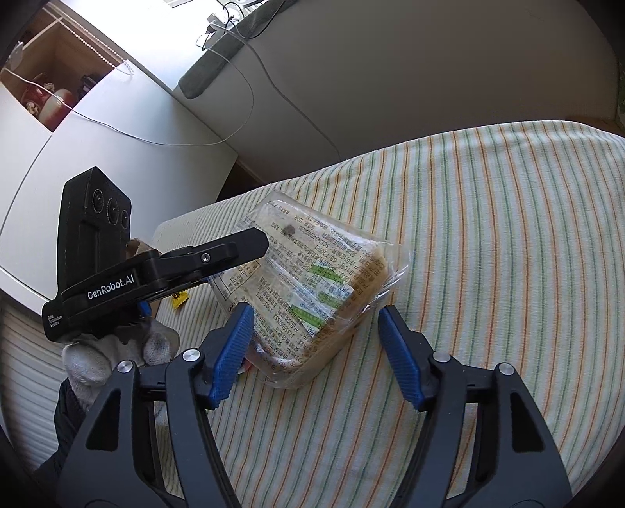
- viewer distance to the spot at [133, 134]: 43.6 centimeters
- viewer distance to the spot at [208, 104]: 53.8 centimeters
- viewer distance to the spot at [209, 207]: 33.2 centimeters
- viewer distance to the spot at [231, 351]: 8.0 centimeters
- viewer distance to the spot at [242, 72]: 43.2 centimeters
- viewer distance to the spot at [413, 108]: 43.1 centimeters
